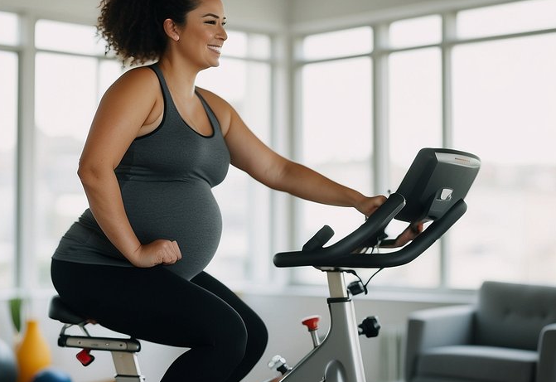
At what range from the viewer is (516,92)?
629cm

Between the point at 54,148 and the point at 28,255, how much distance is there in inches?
29.2

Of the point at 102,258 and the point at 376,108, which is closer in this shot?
the point at 102,258

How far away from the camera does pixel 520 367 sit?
5139 millimetres

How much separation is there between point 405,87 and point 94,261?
4723mm

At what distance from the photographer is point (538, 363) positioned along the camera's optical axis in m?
5.07

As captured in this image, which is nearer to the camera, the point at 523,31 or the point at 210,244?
the point at 210,244

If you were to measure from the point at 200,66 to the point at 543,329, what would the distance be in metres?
3.31

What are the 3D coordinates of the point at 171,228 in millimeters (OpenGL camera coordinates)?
(-264, -93, -2448)

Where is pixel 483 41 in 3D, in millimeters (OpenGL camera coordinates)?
(1300, 951, -6437)

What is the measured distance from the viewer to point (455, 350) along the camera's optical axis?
214 inches

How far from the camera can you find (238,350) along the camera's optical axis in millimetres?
2410

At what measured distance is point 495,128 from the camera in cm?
639

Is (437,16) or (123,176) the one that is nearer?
(123,176)

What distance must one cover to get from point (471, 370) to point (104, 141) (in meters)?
3.46

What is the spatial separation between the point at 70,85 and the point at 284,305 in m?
2.08

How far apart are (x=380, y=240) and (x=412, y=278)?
4.31 meters

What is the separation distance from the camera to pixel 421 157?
2.35 meters

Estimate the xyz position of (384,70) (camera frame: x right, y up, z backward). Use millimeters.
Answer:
(731, 832, -6970)

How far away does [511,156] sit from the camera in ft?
20.7

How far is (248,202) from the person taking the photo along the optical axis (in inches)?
292
